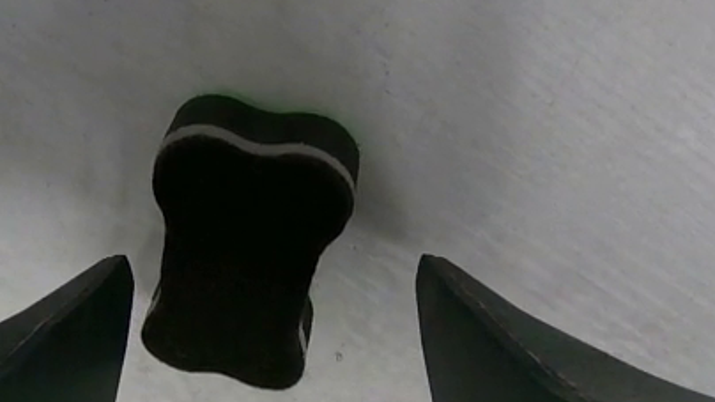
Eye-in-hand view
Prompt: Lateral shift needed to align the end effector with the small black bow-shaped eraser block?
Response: left: 0.3 centimetres

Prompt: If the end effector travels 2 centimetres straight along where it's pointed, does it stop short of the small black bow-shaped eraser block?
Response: nope

